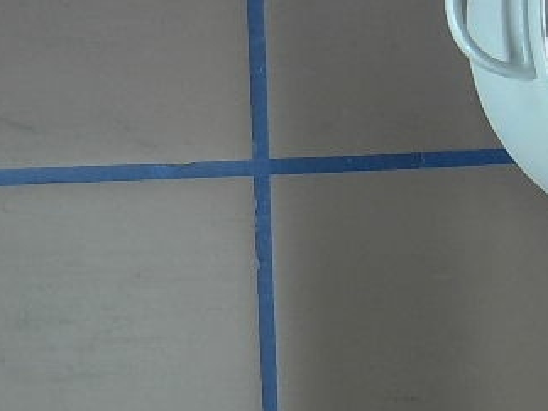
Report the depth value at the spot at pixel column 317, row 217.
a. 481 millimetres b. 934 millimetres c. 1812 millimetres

a

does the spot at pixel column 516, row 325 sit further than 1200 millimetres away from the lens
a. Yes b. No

b

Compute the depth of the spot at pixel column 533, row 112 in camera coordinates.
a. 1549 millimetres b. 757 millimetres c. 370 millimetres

c

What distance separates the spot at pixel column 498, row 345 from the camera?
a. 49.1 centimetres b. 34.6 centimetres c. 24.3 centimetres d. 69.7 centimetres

a

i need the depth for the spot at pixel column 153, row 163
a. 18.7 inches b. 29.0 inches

a

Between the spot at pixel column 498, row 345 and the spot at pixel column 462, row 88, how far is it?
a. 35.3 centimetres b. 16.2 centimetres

b

